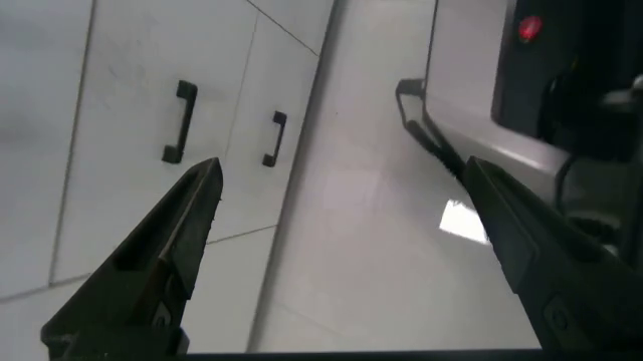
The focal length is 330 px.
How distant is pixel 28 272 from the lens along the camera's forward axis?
312 millimetres

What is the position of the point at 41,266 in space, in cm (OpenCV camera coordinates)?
(-27.0, 8.1, 32.0)

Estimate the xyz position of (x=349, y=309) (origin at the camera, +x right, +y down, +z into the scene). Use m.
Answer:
(0.072, 0.304, 0.795)

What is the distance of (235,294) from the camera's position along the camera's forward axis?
63.8 centimetres

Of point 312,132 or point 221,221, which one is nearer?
point 221,221

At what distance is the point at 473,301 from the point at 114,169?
0.682 metres

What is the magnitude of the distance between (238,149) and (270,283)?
1.553 ft

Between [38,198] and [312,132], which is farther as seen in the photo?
[312,132]

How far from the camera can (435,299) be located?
0.712 m

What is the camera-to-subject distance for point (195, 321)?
1.809 ft

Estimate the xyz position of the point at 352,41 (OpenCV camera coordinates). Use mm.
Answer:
(80, -345, 804)

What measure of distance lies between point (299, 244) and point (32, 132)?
633mm

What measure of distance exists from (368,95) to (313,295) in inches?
20.08

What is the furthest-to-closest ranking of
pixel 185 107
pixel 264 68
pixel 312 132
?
pixel 312 132 → pixel 264 68 → pixel 185 107

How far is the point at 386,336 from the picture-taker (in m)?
0.755

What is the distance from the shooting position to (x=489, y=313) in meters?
0.668

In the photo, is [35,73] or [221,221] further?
[221,221]

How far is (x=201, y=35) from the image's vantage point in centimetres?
40.3

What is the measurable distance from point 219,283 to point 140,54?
39.1cm

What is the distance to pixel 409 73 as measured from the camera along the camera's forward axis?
0.745 meters

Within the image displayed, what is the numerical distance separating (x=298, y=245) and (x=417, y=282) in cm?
30.2

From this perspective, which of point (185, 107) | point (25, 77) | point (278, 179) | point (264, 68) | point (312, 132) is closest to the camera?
point (25, 77)

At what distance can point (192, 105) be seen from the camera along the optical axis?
40.1 cm
